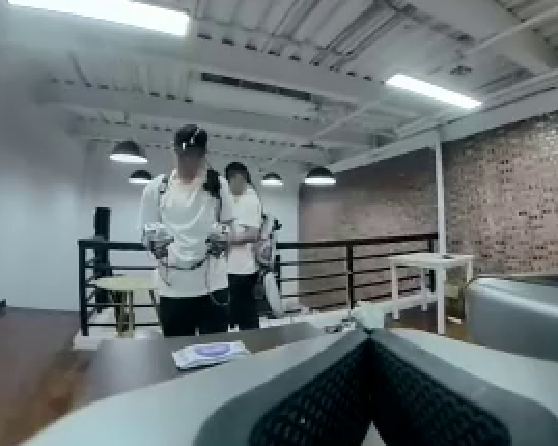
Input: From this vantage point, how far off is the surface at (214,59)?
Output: Close to 297.2 cm.
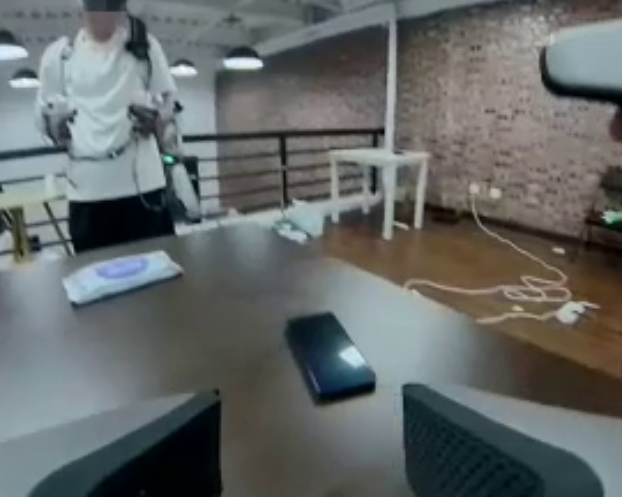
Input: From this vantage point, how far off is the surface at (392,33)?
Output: Close to 365.9 cm.
